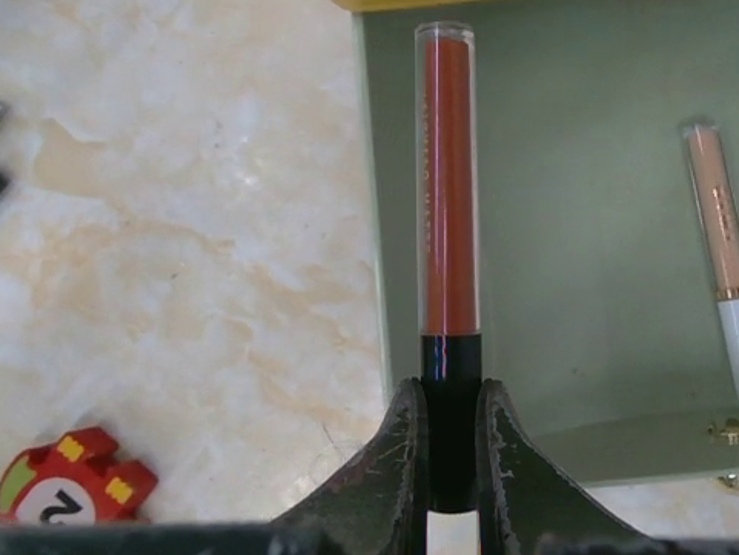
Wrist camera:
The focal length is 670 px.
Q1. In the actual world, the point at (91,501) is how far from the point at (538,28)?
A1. 24.9 centimetres.

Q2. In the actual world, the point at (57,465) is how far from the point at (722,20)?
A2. 30.4 centimetres.

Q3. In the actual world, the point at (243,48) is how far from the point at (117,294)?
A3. 11.6 centimetres.

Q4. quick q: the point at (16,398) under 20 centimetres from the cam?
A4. No.

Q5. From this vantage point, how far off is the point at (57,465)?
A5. 27.3 centimetres.

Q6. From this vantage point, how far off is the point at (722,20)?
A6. 23.4 centimetres.

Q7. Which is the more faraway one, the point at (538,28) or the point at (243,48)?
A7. The point at (243,48).

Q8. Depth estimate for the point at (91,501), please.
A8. 26.9 centimetres.

